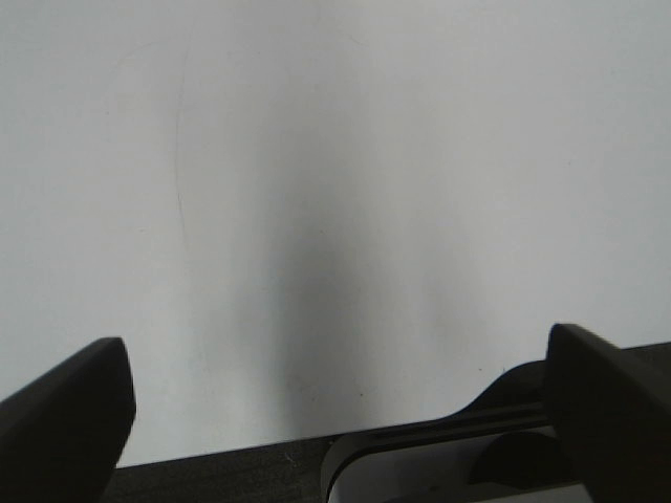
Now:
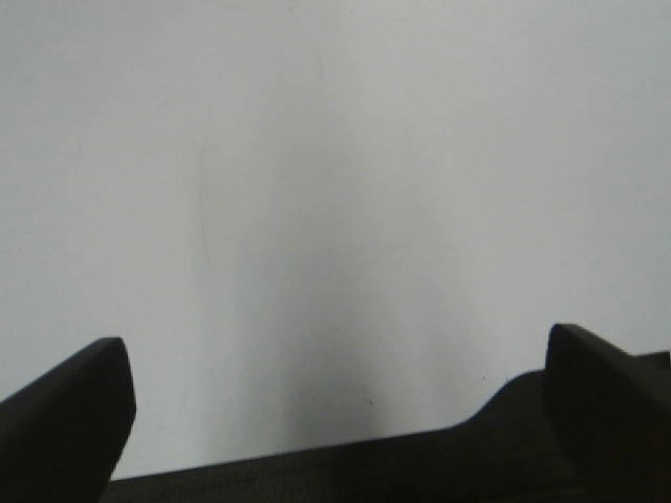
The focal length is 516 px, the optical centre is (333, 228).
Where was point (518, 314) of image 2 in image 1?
[521, 302]
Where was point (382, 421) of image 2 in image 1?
[372, 413]
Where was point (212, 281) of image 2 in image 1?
[191, 263]
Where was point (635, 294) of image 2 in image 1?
[648, 281]
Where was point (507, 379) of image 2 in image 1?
[504, 370]
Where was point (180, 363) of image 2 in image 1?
[160, 352]
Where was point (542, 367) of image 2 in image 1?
[542, 360]
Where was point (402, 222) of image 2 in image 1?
[402, 198]
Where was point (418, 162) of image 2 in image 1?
[425, 127]
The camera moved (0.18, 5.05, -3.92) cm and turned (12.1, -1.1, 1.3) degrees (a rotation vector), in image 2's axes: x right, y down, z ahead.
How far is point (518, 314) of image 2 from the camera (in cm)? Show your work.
In image 1: (521, 302)
Lens distortion: small
Without the rotation = (521, 302) rotated by (-12.1, 1.1, -1.3) degrees = (546, 415)
Shift in y = 415 - 314 = 101 px
Pixels from centre = 415 - 228 = 187 px
Depth = (focal length · move down - pixels from centre · move ahead) / shift = (516 · 5.05 - 187 · (-3.92)) / 101 = (2605.8 - (-733.04)) / 101 = 3338.84 / 101 = 33.1 cm
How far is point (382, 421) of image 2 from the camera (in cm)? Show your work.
In image 1: (372, 413)
Lens distortion: small
Without the rotation = (372, 413) rotated by (-12.1, 1.1, -1.3) degrees = (393, 548)
Shift in y = 548 - 421 = 127 px
Pixels from centre = 548 - 228 = 320 px
Depth = (focal length · move down - pixels from centre · move ahead) / shift = (516 · 5.05 - 320 · (-3.92)) / 127 = (2605.8 - (-1254.4)) / 127 = 3860.2 / 127 = 30.4 cm
